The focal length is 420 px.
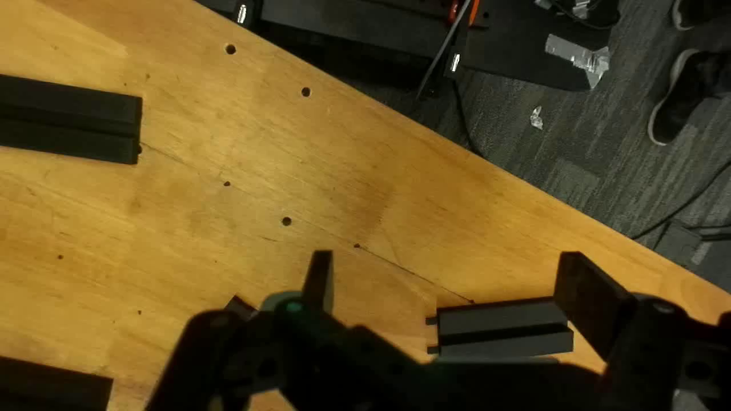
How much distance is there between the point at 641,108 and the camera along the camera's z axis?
130.8cm

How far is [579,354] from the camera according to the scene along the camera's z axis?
1.598 ft

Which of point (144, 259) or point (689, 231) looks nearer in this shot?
point (144, 259)

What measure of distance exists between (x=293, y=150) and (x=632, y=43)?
1.301 metres

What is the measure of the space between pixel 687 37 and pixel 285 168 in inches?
56.97

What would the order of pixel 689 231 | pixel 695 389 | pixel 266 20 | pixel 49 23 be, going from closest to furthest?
pixel 695 389, pixel 49 23, pixel 266 20, pixel 689 231

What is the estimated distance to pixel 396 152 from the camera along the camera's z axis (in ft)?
1.425

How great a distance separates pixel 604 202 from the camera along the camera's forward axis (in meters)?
1.348

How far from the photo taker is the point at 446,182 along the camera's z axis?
44.5 centimetres

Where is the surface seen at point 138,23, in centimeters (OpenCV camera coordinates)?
(-21.4, -17.4, 39.3)

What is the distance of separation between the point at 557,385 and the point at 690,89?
1.540m

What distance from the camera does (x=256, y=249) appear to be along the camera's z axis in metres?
0.437

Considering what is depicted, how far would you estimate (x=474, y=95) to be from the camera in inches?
49.47

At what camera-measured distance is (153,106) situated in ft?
1.332

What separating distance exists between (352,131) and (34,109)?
0.297 m

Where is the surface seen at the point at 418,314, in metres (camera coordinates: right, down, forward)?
(0.057, 0.118, 0.465)

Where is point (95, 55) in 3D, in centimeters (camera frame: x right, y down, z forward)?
(-25.5, -14.4, 39.4)

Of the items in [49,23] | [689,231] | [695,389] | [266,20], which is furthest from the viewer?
[689,231]

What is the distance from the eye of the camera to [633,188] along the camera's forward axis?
1350 millimetres

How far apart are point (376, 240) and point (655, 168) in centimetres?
129.3

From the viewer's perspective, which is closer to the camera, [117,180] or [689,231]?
[117,180]

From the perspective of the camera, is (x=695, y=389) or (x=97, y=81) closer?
(x=695, y=389)

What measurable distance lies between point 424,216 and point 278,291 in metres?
0.175
